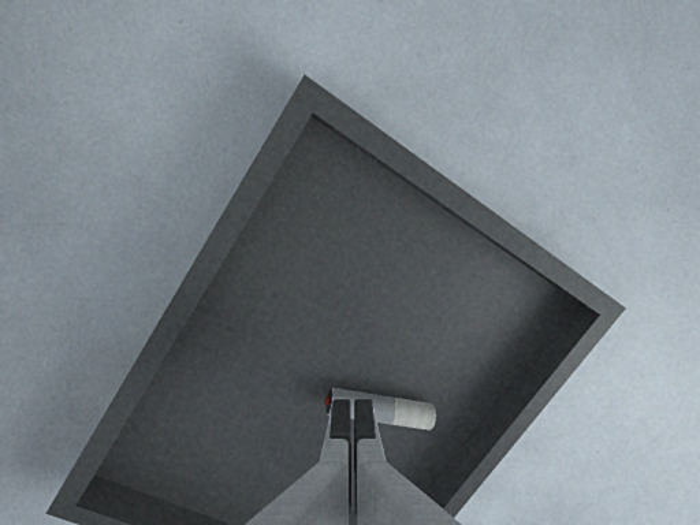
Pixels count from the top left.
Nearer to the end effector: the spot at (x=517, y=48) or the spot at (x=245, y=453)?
The spot at (x=245, y=453).
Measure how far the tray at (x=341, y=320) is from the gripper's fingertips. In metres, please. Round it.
The gap is 0.04 m.
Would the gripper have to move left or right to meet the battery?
Pretty sure it's right.
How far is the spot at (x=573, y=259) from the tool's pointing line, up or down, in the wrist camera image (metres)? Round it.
I'd say 0.05 m up.
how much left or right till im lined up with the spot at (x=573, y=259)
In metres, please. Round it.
Should be 0.09 m to the right.
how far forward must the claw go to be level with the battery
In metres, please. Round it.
Approximately 0.03 m.
